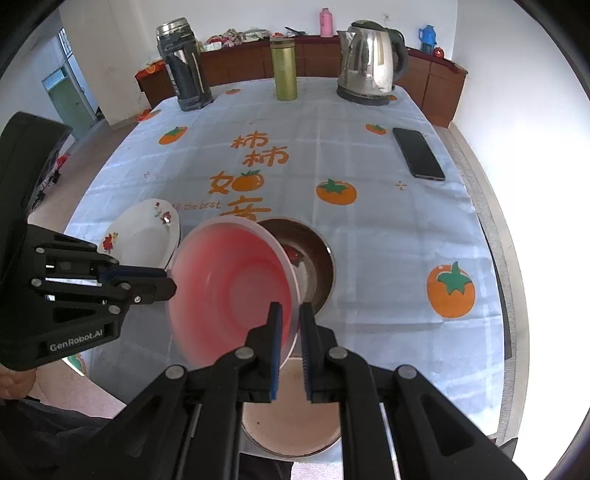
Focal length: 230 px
(1) Which of the two, the black phone at pixel (419, 153) or the spot at (250, 252), is further from the camera?
Solution: black phone at pixel (419, 153)
(2) Which is the far one, the brownish bowl at pixel (291, 421) or the spot at (314, 62)?
Solution: spot at (314, 62)
(3) distance camera the green flask at pixel (284, 68)
Measure in centimetres. No need to be exact. Leave out the unit.
Solution: 44
(4) Need to know if the spot at (343, 222) is further from the camera than the spot at (239, 93). Reply YES or NO.
Solution: NO
